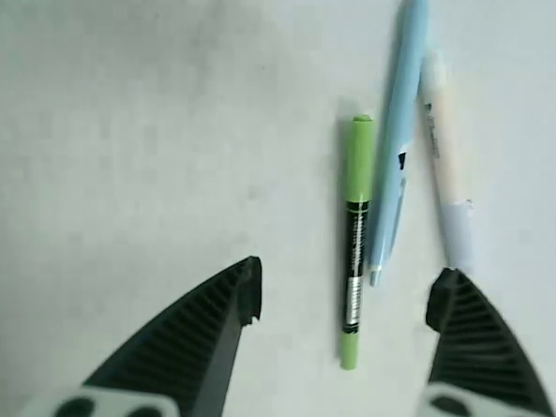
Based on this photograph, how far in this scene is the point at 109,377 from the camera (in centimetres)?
8.4

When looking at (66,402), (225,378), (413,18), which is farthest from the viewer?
(413,18)

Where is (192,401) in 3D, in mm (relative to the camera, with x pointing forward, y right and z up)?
(80, -16, -37)

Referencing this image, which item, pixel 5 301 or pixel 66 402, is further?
pixel 5 301

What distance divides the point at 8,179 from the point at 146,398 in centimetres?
18.5

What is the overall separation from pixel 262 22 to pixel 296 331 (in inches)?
6.51

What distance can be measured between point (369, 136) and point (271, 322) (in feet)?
0.38

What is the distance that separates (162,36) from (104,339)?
0.540 ft

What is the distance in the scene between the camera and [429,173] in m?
0.22

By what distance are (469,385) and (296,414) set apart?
0.657 ft

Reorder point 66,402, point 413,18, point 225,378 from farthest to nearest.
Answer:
point 413,18 > point 225,378 > point 66,402

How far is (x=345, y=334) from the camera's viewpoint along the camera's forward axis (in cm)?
23.6

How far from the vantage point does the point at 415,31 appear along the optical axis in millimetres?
198

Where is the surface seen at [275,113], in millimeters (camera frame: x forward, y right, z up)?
(212, -1, 47)

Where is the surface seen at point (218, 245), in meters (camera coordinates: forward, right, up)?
(0.228, -0.032, -0.020)

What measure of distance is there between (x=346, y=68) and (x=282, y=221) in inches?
3.29

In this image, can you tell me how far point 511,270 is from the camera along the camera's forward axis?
0.772 feet

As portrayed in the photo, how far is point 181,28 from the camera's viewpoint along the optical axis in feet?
0.67

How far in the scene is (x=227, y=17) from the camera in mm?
202

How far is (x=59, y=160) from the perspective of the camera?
215 millimetres

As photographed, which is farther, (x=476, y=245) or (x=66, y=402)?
(x=476, y=245)

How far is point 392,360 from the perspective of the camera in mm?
248

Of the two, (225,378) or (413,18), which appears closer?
(225,378)
